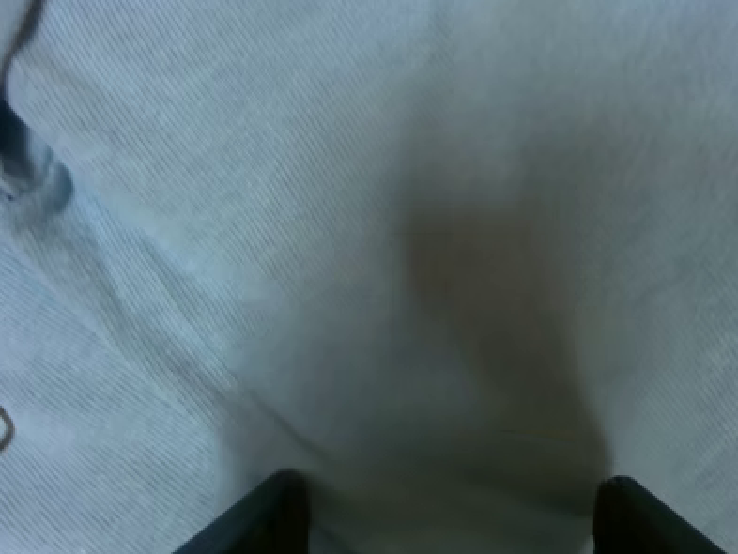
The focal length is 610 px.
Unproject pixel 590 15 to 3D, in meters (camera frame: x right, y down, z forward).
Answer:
(0.033, -0.039, 0.087)

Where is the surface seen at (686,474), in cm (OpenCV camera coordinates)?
(5.1, 3.2, 9.2)

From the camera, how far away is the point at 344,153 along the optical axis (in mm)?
95

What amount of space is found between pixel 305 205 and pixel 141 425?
4.5 cm

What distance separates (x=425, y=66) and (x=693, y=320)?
5.7 cm

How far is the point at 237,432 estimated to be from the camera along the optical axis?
0.337 feet

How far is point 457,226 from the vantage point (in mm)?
94

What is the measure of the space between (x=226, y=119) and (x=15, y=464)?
6.6 cm

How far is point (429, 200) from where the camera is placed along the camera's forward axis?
3.70 inches

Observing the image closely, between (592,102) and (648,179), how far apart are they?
0.57 inches

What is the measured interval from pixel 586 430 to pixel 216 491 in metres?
0.06

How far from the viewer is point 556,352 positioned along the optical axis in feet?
0.30

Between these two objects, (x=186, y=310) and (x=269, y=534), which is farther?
(x=186, y=310)

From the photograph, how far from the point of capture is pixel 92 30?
98mm

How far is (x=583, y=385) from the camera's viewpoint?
0.305 feet

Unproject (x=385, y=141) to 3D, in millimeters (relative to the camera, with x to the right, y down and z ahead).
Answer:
(3, -21, 94)

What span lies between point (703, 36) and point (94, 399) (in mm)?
110

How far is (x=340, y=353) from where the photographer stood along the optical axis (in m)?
0.10

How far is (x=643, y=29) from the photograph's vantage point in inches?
3.37
